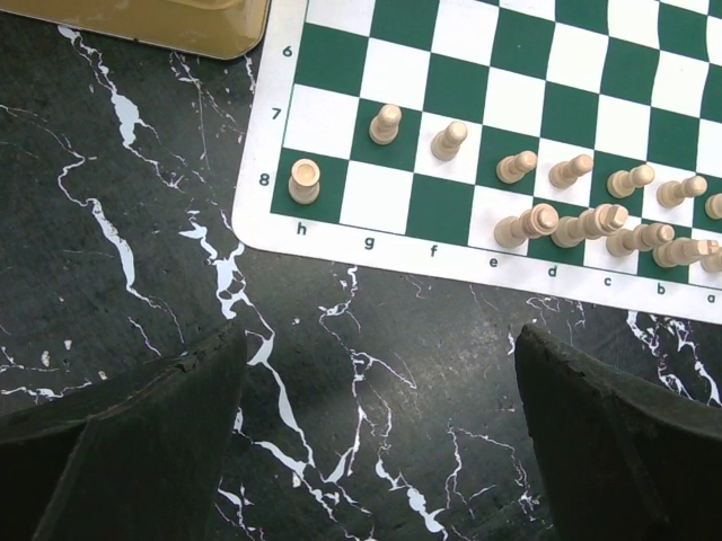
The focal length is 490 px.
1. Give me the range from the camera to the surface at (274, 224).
263 mm
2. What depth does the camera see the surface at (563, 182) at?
281 mm
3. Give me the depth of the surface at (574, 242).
275 mm
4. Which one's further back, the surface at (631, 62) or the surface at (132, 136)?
the surface at (631, 62)
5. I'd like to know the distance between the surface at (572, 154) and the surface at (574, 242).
57 mm
